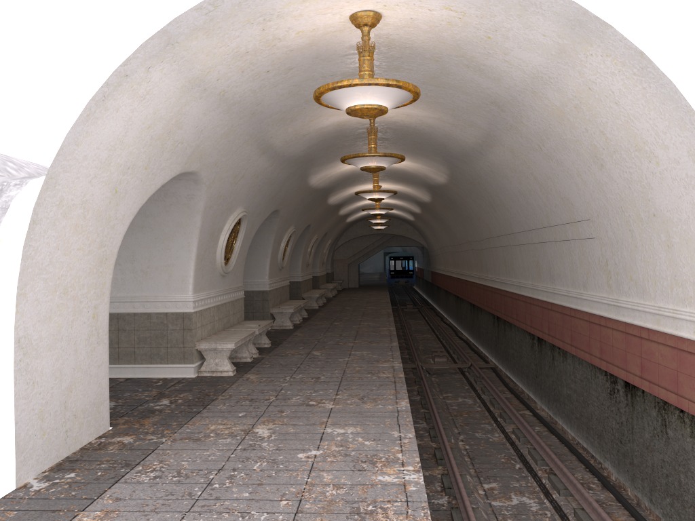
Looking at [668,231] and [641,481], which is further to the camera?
[641,481]

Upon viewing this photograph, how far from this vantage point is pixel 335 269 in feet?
115

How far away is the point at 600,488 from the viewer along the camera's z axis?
7118 millimetres

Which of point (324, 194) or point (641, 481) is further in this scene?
point (324, 194)

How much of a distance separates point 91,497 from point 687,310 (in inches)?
204

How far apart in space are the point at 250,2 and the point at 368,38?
123cm

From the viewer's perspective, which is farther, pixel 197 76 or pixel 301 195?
pixel 301 195

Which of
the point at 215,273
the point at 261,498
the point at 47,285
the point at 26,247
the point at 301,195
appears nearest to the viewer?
the point at 261,498

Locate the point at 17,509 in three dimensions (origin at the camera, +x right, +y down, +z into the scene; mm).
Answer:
(-2325, 1760, 4247)

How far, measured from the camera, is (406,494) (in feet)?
14.5

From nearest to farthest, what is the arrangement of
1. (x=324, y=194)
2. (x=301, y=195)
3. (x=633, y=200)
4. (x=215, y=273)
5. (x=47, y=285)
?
(x=47, y=285), (x=633, y=200), (x=215, y=273), (x=301, y=195), (x=324, y=194)

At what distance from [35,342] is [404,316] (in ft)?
75.8

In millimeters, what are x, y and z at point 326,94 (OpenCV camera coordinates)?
(-188, -1510, 5477)

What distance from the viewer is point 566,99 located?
593 centimetres

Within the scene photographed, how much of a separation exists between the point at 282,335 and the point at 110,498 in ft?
30.6

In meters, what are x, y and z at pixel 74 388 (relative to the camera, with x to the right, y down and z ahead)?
(-2.52, 1.18, 5.56)

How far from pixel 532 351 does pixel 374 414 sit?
5.85 meters

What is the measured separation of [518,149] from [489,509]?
15.3 ft

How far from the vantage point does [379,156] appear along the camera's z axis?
8856mm

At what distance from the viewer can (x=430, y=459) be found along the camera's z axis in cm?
821

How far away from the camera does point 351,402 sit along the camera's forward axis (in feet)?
23.8

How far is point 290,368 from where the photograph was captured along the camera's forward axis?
9.62m

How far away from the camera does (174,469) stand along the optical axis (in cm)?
503
